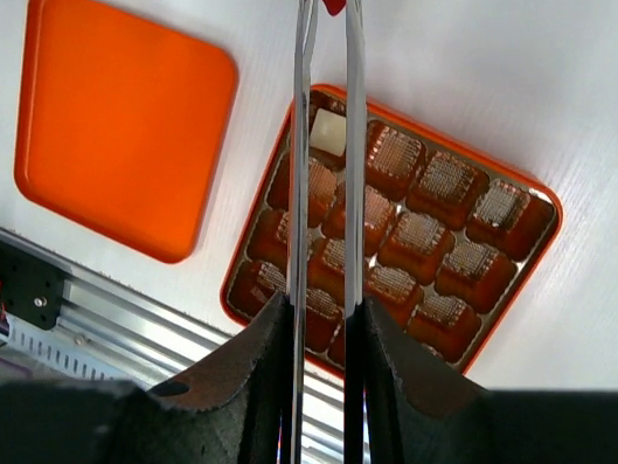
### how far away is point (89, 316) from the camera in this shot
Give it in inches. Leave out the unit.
18.2

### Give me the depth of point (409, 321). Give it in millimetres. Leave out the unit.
330

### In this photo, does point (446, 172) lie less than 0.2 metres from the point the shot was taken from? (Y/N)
N

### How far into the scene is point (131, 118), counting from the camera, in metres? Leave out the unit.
0.389

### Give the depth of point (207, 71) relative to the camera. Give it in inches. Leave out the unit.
14.1

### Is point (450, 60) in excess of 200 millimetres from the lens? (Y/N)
Y

